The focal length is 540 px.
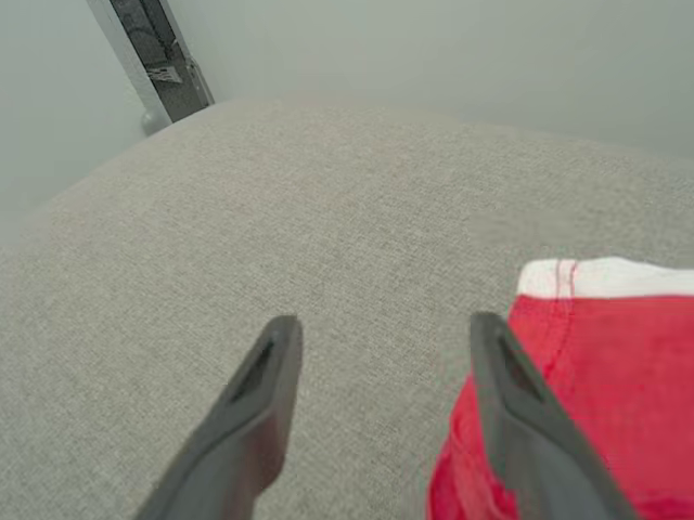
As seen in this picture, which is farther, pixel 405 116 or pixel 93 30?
pixel 93 30

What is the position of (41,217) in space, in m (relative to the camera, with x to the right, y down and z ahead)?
(-0.250, -0.035, 0.446)

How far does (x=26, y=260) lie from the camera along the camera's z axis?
39.0 cm

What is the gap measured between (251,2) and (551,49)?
0.52 metres

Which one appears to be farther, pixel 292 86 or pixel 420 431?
pixel 292 86

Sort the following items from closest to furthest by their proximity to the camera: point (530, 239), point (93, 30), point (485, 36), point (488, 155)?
point (530, 239) → point (488, 155) → point (485, 36) → point (93, 30)

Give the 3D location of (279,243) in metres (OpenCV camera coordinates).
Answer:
(-0.039, -0.009, 0.312)

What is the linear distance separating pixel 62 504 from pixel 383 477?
13.8 cm

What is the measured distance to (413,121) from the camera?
401 millimetres

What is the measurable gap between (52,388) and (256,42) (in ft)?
2.70

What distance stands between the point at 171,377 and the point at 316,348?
7.2cm

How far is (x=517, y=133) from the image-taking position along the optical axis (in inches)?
13.98

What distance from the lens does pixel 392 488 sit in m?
0.18

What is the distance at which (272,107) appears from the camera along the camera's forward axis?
499 millimetres

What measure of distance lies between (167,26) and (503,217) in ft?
3.53

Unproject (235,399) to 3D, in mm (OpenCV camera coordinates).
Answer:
(-19, 23, 89)

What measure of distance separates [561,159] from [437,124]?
0.335 ft

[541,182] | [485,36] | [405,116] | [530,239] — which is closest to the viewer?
[530,239]

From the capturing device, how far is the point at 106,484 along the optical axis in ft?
0.72

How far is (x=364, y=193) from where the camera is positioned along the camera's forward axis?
1.088ft

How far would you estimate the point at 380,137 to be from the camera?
39.1 centimetres

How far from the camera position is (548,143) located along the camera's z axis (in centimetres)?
33.7

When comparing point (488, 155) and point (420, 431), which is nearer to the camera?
point (420, 431)
